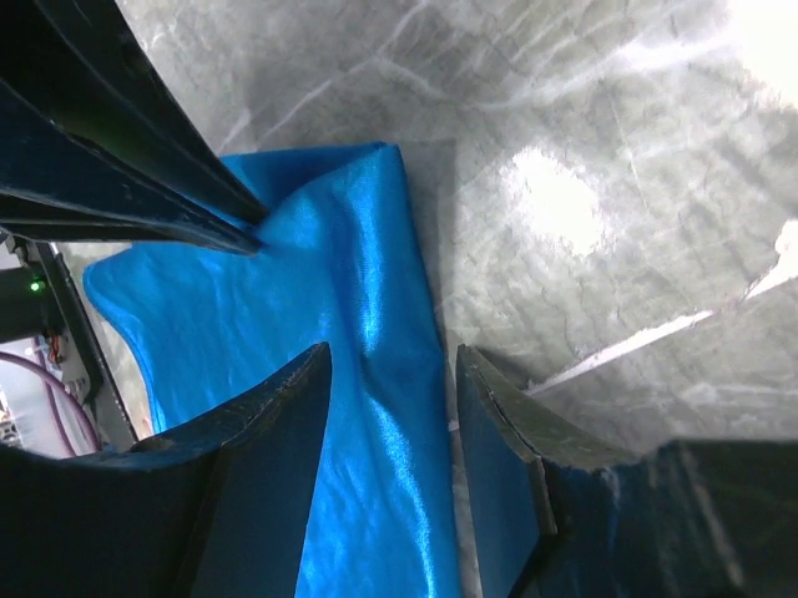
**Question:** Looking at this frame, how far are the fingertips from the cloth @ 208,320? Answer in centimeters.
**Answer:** ~14.1 cm.

